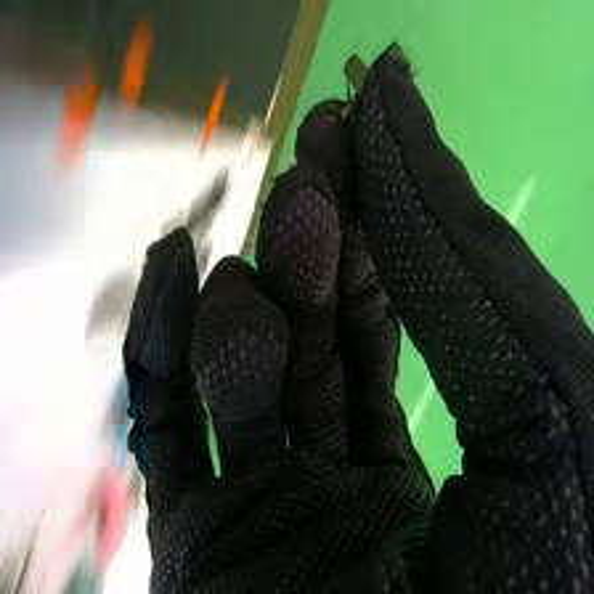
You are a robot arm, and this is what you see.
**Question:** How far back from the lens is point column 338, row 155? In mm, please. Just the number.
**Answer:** 81

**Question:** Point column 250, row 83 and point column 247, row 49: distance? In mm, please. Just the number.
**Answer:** 26

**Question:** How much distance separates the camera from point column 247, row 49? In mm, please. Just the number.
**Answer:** 229

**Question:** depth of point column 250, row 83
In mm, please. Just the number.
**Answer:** 254

